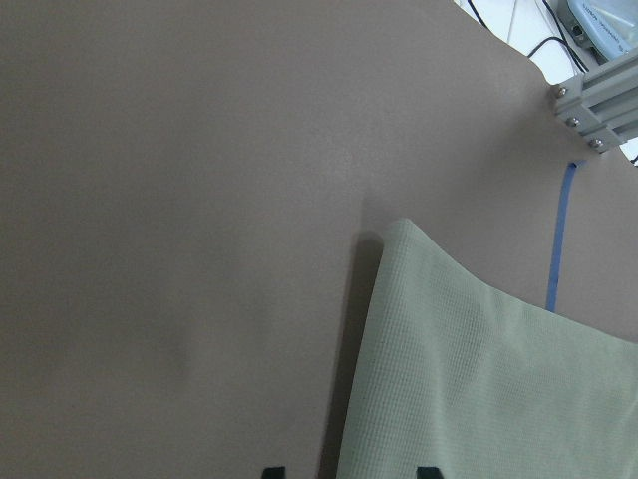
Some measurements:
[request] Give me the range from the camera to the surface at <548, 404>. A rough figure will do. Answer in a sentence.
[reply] The camera is 12 inches from the surface at <548, 404>.
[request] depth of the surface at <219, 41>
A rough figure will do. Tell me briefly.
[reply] Maybe 9 inches.
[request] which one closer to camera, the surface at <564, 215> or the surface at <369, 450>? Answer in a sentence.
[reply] The surface at <369, 450> is in front.
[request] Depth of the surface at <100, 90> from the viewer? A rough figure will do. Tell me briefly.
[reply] 8 inches or so.
